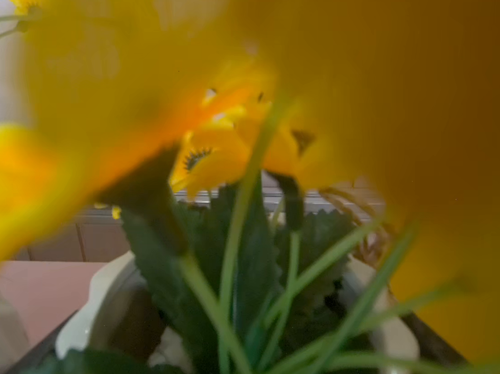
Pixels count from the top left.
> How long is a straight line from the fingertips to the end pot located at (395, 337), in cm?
4.3
